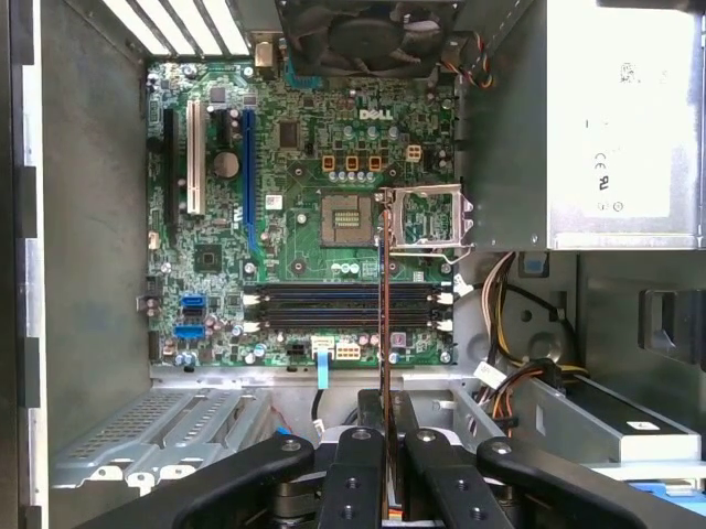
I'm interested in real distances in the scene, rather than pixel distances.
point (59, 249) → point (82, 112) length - 8.9 cm.
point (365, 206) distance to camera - 34.7 cm.
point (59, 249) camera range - 24.5 cm.
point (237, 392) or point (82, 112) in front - Point (82, 112).
